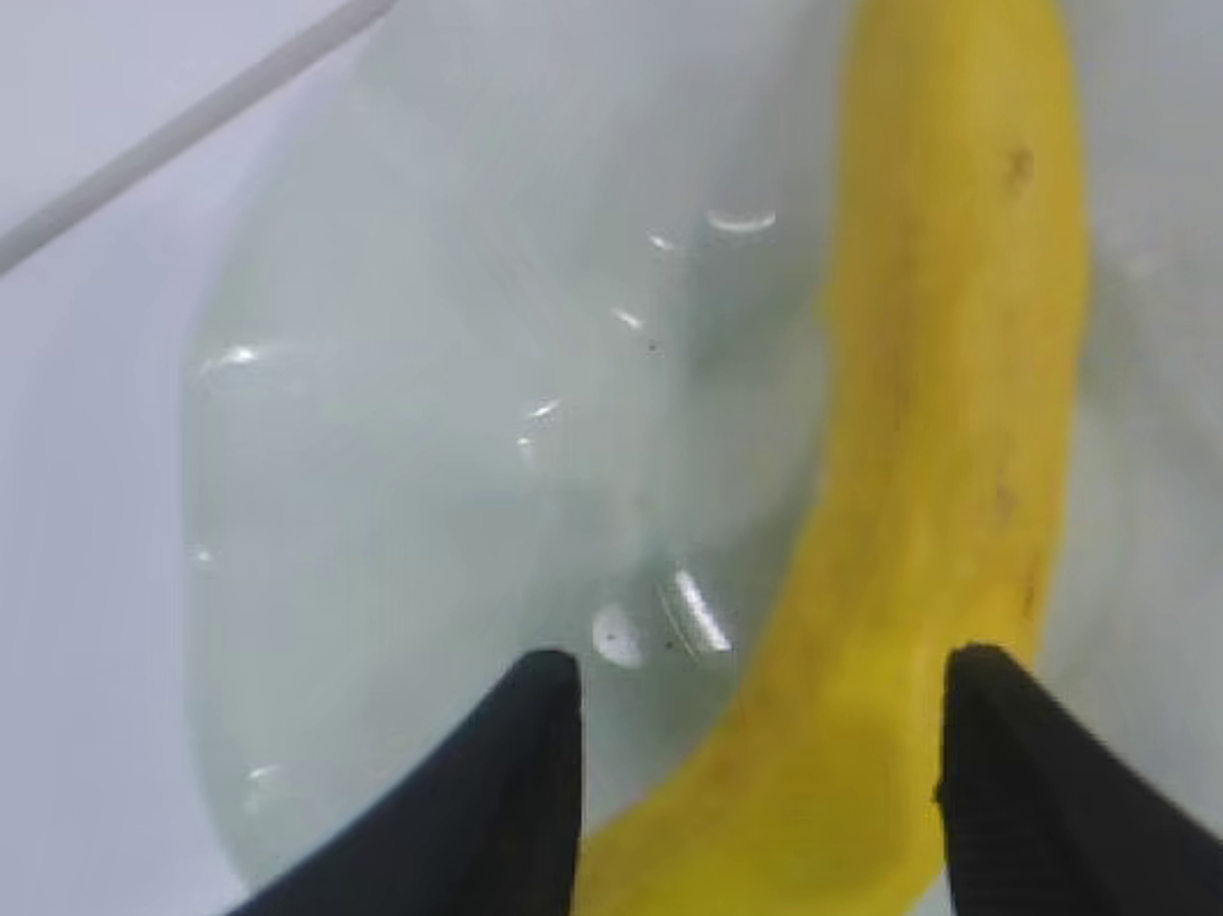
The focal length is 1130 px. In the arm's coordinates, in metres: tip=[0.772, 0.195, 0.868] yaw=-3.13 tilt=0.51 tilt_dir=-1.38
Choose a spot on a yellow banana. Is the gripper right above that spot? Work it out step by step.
Yellow banana: at (958, 377)
Spot straight below the gripper: (779, 699)
Offset right in the image ~ 0.025 m
Offset up in the image ~ 0.044 m
Image right, in the arm's axes = (cos(yaw), sin(yaw)) = (cos(-3.13), sin(-3.13)) = (-1.000, -0.012)
Image up, in the arm's axes = (-sin(yaw), cos(yaw)) = (0.012, -1.000)
Move = offset right * image right + offset up * image up = 0.025 * (-1.000, -0.012) + 0.044 * (0.012, -1.000) = (-0.024, -0.044) m
New position = tip + move = (0.772, 0.195) + (-0.024, -0.044) = (0.748, 0.151) m
Length of the move = sqrt((-0.024)**2 + (-0.044)**2) = 0.050 m
Lined up (within 0.02 m)? 0.050 >= 0.02, so no
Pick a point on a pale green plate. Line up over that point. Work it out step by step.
Pale green plate: at (441, 377)
Spot straight below the gripper: (779, 699)
Offset right in the image ~ -0.060 m
Offset up in the image ~ 0.050 m
Image right, in the arm's axes = (cos(yaw), sin(yaw)) = (cos(-3.13), sin(-3.13)) = (-1.000, -0.012)
Image up, in the arm's axes = (-sin(yaw), cos(yaw)) = (0.012, -1.000)
Move = offset right * image right + offset up * image up = -0.060 * (-1.000, -0.012) + 0.050 * (0.012, -1.000) = (0.061, -0.049) m
New position = tip + move = (0.772, 0.195) + (0.061, -0.049) = (0.833, 0.146) m
Length of the move = sqrt(0.061**2 + (-0.049)**2) = 0.078 m
Lined up already (within 0.02 m)? 0.078 >= 0.02, so no
